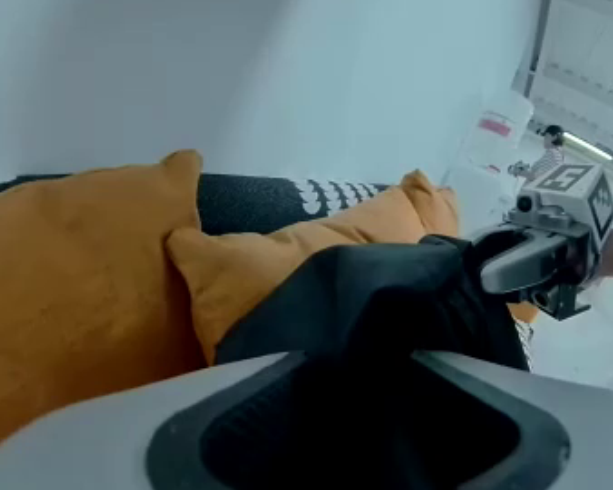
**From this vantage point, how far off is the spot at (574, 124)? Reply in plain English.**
The estimated depth of the spot at (574, 124) from the camera is 327.3cm.

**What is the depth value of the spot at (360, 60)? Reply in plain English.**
The spot at (360, 60) is at a depth of 43.8cm.

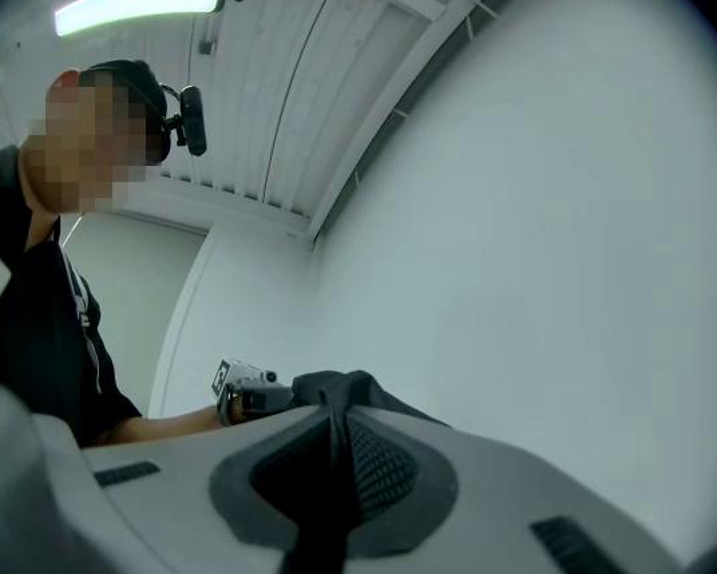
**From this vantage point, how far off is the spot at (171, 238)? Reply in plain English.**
The estimated depth of the spot at (171, 238) from the camera is 144.8cm.

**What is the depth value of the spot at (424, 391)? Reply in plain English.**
The spot at (424, 391) is at a depth of 42.5cm.

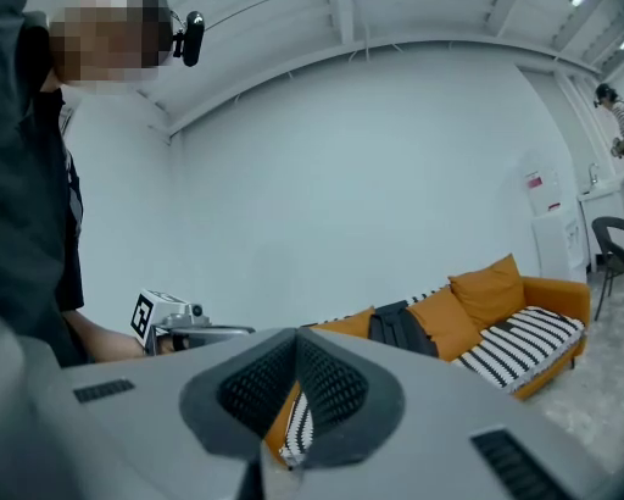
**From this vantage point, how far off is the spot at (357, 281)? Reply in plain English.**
The estimated depth of the spot at (357, 281) from the camera is 120.3cm.

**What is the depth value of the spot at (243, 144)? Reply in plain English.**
The spot at (243, 144) is at a depth of 135.5cm.

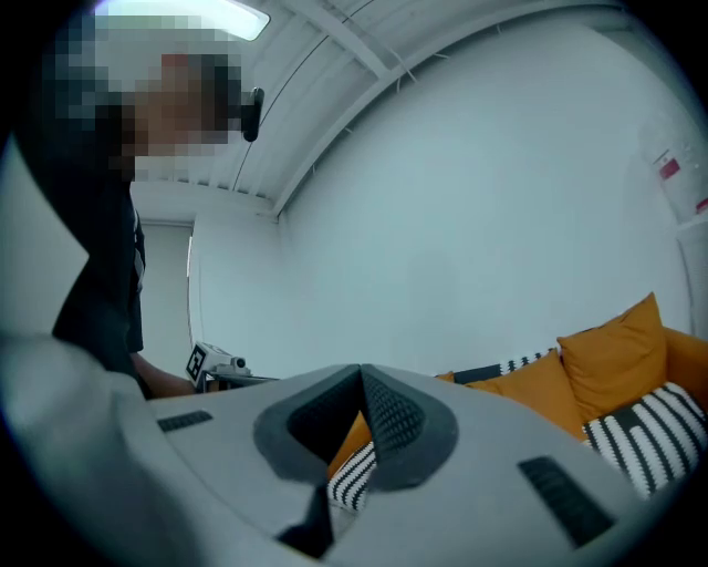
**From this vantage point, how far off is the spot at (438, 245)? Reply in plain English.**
The estimated depth of the spot at (438, 245) from the camera is 85.5cm.

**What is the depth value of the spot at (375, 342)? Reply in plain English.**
The spot at (375, 342) is at a depth of 110.3cm.

